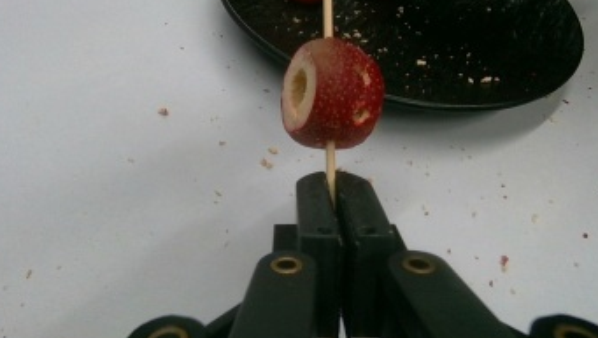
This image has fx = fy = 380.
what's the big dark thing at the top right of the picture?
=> it's a black plate or shallow dish with crumbs on it.
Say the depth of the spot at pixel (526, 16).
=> 234 mm
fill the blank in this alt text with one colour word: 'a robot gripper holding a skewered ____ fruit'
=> red
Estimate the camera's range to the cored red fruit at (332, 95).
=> 81 mm
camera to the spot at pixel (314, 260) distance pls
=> 76 mm
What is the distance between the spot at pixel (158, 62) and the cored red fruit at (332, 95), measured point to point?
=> 143 mm
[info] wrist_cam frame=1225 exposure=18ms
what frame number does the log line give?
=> the log line gives frame 1225.
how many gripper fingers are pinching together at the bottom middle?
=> two fingers
